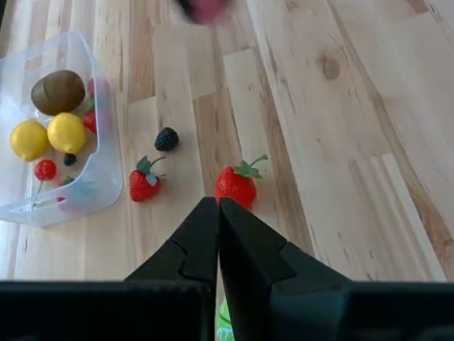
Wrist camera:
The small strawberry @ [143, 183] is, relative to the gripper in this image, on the left.
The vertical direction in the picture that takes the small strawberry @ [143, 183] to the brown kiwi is up.
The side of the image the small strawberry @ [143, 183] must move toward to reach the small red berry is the left.
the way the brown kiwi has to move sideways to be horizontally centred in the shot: right.
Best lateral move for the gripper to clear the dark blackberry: right.
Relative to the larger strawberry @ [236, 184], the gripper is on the left.
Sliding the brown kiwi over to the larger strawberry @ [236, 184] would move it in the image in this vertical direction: down.
